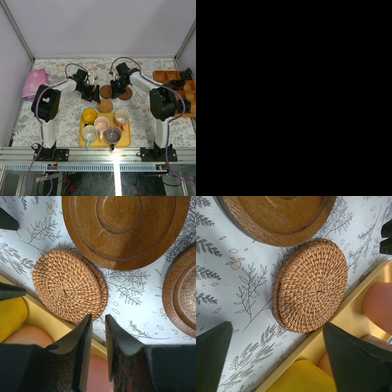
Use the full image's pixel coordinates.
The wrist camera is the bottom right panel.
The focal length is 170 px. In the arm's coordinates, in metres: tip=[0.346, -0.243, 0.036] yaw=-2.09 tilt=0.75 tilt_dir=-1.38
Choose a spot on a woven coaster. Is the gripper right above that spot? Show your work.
Woven coaster: pixel (312, 285)
Spot straight below the gripper: (263, 313)
Error right in the picture ≈ 0.050 m
Error up in the picture ≈ 0.024 m
Picture right, in the arm's axes = (cos(yaw), sin(yaw)) = (cos(-2.09), sin(-2.09)) = (-0.496, -0.868)
Picture up, in the arm's axes = (-sin(yaw), cos(yaw)) = (0.868, -0.496)
Move = error right × picture right + error up × picture up = 0.050 × (-0.496, -0.868) + 0.024 × (0.868, -0.496) = (-0.004, -0.055) m
Target = tip + move = (0.346, -0.243) + (-0.004, -0.055) = (0.342, -0.298) m
Length of the move = √((-0.004)² + (-0.055)²) = 0.055 m
Lined up (within 0.02 m)? 0.055 ≥ 0.02, so no
